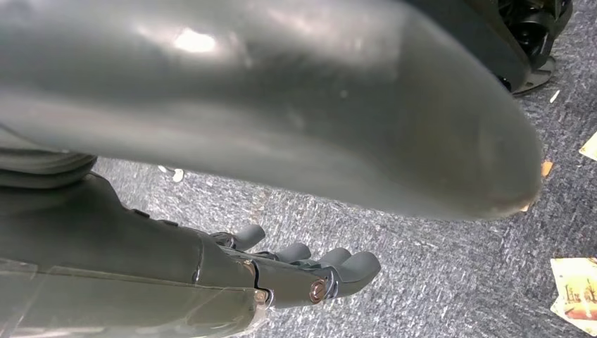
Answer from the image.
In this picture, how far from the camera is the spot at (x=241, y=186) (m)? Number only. 0.914
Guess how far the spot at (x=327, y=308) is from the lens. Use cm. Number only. 66.6
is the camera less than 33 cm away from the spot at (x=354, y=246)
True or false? False
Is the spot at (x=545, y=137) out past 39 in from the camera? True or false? False
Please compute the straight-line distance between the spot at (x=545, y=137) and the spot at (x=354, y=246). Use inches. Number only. 15.9
